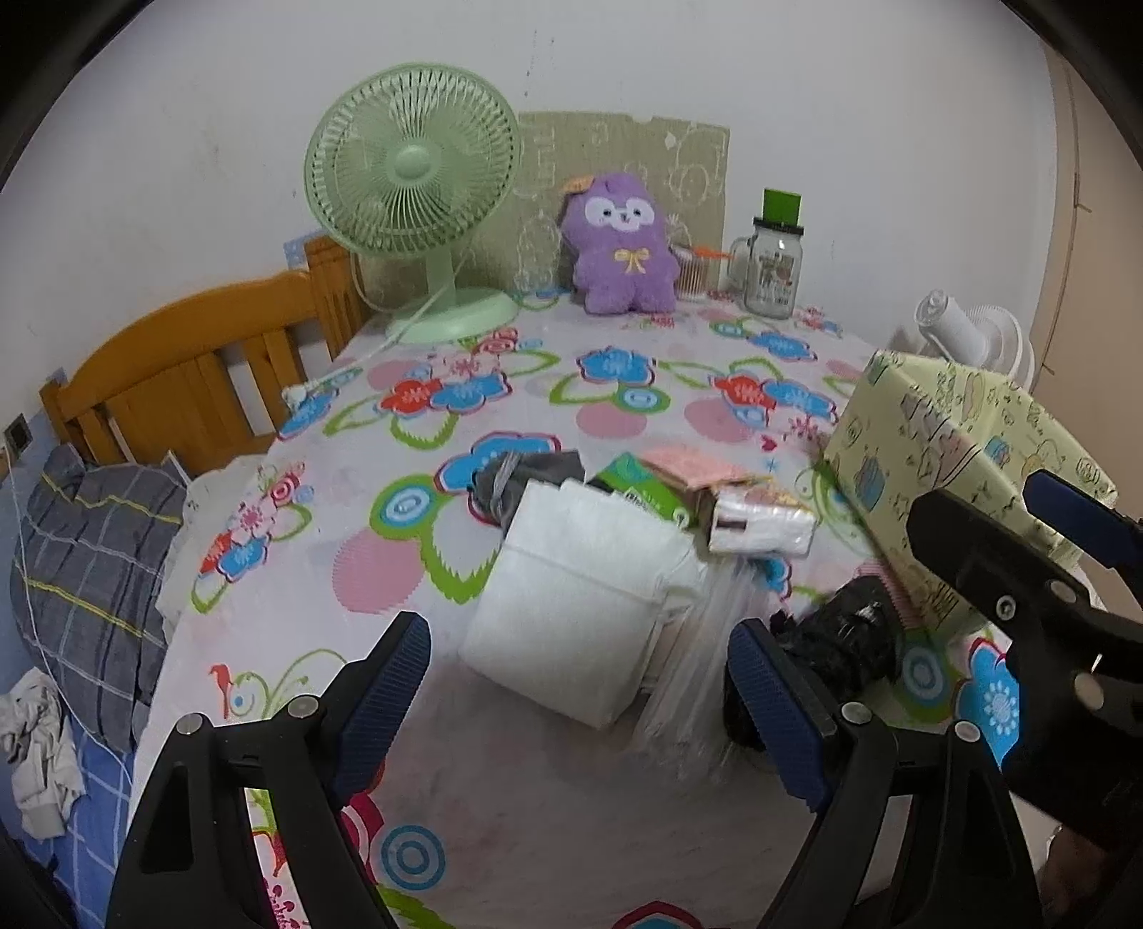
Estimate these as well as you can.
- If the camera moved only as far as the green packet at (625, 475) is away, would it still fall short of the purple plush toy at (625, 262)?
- Yes.
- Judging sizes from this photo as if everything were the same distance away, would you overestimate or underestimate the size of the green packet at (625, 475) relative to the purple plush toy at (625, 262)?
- Overestimate.
